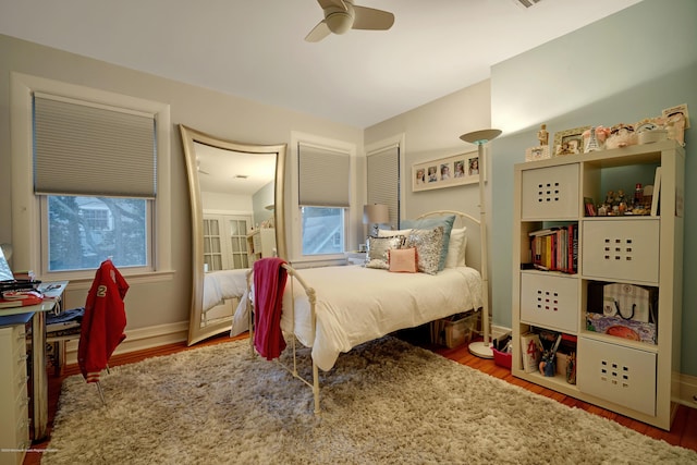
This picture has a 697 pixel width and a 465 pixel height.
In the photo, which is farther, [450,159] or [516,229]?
[450,159]

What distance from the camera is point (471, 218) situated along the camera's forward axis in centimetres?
309

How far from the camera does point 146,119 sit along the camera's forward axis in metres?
2.82

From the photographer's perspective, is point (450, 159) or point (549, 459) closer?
point (549, 459)

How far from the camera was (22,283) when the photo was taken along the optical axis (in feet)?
5.10

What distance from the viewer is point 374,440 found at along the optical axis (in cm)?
151

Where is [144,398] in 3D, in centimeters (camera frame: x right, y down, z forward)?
(-132, 107, 193)

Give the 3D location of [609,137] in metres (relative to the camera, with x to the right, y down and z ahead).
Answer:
(1.65, -0.60, 1.89)

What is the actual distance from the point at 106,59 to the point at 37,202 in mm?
1332

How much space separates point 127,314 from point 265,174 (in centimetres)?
195

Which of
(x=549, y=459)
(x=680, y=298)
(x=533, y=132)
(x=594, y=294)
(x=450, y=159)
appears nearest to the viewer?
(x=549, y=459)

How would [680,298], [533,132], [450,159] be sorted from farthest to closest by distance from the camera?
[450,159]
[533,132]
[680,298]

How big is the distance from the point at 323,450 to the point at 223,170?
9.24 feet

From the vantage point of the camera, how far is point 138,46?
95.1 inches

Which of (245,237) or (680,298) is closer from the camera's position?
(680,298)

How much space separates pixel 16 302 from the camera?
141 cm

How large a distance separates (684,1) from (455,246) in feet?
7.09

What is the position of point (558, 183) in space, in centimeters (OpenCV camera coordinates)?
(141, -33, 201)

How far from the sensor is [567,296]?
6.46 feet

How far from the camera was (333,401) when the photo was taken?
1859 mm

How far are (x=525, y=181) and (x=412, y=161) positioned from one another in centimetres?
174

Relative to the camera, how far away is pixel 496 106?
2799 mm

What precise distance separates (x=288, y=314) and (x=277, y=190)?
6.57 ft
